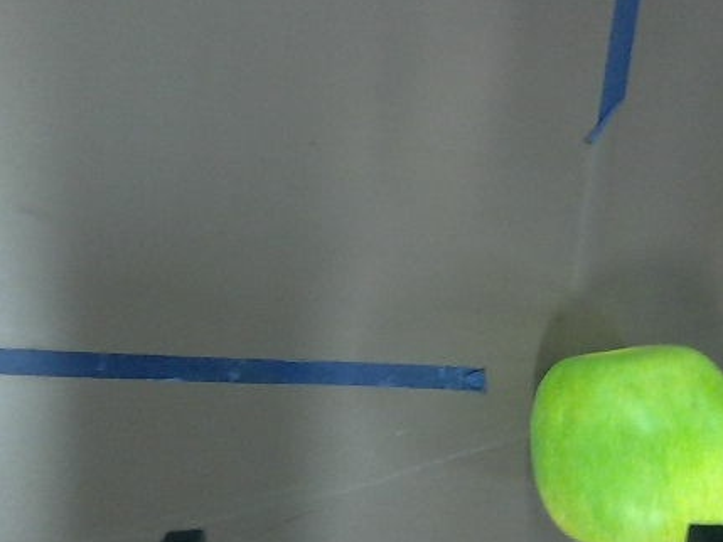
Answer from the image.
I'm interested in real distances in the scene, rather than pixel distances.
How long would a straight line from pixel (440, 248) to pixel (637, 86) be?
That's roughly 10.0 cm.
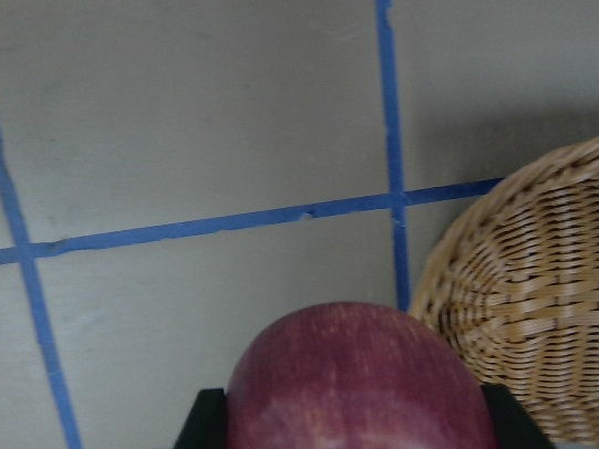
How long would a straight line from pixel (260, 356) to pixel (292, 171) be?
That's roughly 20.1 cm.
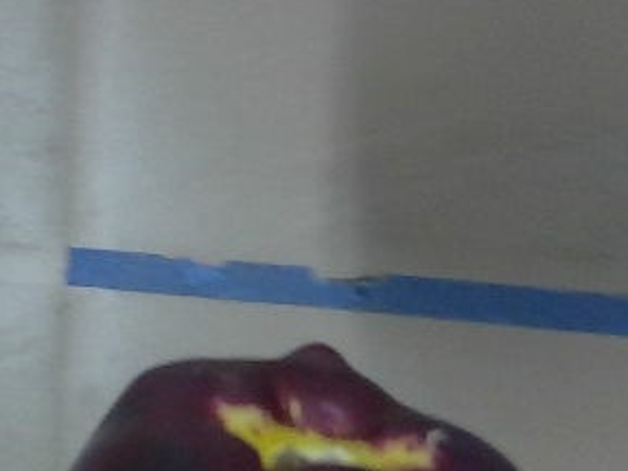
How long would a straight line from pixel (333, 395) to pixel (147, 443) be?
That's roughly 2.9 cm.
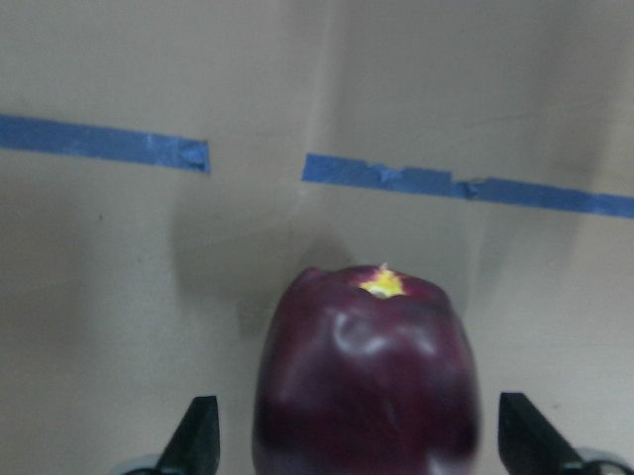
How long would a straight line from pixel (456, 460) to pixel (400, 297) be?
That's roughly 7.1 cm.
